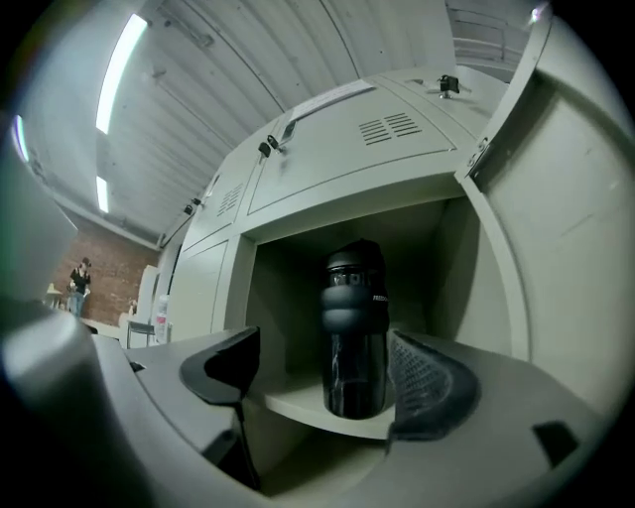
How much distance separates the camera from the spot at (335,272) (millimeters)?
~186 mm
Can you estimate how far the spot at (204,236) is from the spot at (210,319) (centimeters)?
~19 cm
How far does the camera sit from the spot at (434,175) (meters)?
~0.10 m
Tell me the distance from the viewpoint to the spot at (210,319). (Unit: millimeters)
~163 mm
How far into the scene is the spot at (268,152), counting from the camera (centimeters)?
~21 cm
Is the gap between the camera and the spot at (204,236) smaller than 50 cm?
yep
